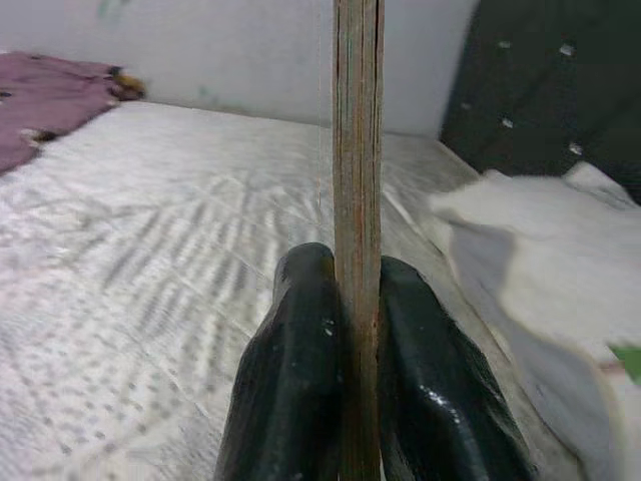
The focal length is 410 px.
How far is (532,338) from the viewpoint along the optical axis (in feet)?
1.468

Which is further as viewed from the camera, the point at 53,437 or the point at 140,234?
the point at 140,234

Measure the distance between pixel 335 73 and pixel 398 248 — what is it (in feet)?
2.245

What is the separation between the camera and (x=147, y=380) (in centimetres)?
40.7

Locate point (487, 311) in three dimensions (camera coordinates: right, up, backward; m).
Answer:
(0.223, -0.096, -0.554)

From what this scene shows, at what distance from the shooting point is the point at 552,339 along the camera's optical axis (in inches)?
16.68

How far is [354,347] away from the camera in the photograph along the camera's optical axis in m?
0.077

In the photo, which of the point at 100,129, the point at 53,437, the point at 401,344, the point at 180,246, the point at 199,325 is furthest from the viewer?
the point at 100,129

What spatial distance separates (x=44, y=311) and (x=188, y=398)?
216 millimetres

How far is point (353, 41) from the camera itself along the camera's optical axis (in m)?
0.073

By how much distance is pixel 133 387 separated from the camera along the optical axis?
0.397m

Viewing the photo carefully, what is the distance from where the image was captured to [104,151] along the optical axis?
0.938 m

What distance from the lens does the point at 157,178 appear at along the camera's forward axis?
844 millimetres

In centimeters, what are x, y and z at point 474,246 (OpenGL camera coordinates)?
(22.3, -0.9, -60.2)

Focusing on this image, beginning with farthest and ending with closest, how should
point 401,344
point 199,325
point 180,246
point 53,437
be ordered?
1. point 180,246
2. point 199,325
3. point 53,437
4. point 401,344

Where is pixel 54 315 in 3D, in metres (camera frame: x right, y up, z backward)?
(-0.307, -0.086, -0.466)

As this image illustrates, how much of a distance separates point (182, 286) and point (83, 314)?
0.389ft

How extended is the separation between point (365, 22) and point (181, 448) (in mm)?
376

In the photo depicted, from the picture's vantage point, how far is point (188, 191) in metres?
0.811

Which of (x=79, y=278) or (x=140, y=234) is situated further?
(x=140, y=234)

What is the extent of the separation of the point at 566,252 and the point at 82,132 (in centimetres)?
108.6

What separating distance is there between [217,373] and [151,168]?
607 millimetres

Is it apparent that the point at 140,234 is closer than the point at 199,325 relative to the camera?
No
